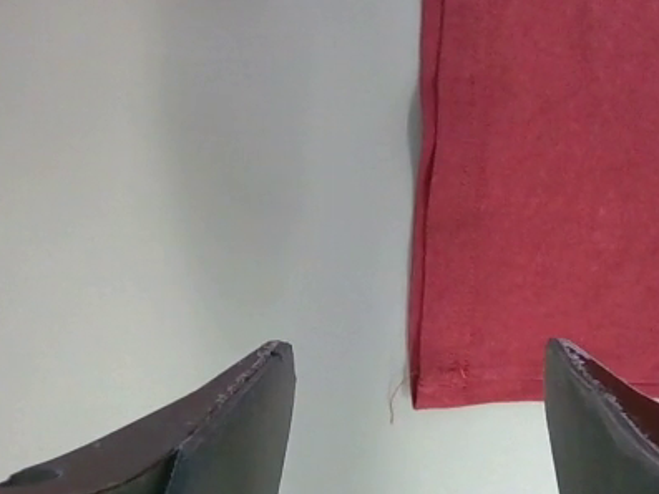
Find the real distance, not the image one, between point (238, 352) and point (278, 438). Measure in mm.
145 millimeters.
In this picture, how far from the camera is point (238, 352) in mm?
279 millimeters.
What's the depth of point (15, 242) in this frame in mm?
274 millimeters.
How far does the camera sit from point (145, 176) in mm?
268 millimeters.
